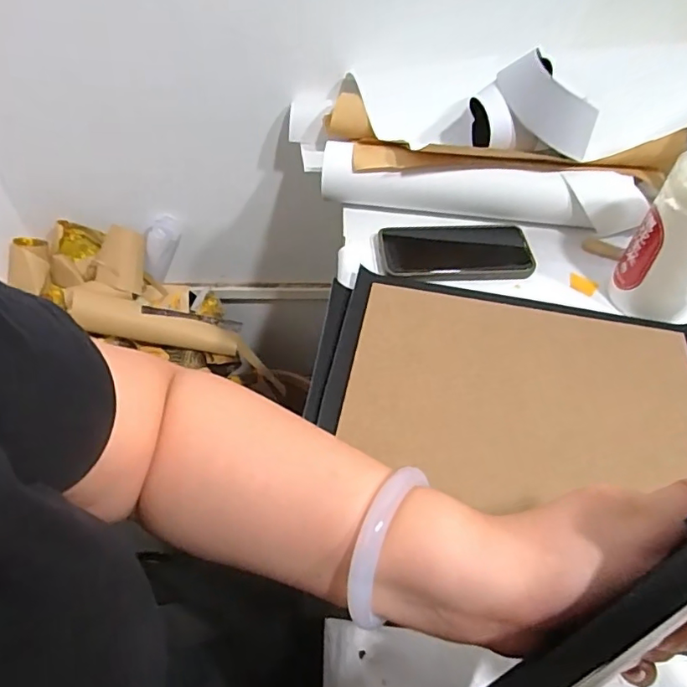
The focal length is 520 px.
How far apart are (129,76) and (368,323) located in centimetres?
47.8

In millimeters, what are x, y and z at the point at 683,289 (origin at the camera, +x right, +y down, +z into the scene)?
(314, -50, 483)

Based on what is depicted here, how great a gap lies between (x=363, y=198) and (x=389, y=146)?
0.210 ft

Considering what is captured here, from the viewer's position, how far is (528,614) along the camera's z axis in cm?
22.5

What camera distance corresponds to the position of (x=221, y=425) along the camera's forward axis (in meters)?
0.310

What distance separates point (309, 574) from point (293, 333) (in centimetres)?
75.7

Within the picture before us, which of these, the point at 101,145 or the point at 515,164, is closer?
the point at 515,164

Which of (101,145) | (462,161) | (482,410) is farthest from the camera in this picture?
(101,145)

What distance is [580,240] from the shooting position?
602mm

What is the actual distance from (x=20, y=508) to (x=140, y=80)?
25.46 inches

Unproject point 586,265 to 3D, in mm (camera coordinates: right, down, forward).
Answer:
(265, -85, 570)

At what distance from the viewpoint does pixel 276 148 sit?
30.47 inches

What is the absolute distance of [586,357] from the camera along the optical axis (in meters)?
0.469

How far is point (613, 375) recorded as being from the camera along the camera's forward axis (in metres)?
0.458

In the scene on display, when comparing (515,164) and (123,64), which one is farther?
(123,64)

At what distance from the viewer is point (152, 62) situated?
651 millimetres

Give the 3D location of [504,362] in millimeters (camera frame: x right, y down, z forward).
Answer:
(144, 17, 466)

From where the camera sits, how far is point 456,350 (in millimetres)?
476

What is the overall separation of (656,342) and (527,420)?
16.2 cm

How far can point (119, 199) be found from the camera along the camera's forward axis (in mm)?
834

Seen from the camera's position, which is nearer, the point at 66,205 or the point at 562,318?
the point at 562,318

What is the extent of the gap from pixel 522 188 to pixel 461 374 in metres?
0.246

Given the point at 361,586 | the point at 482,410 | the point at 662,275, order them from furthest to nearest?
the point at 662,275 → the point at 482,410 → the point at 361,586
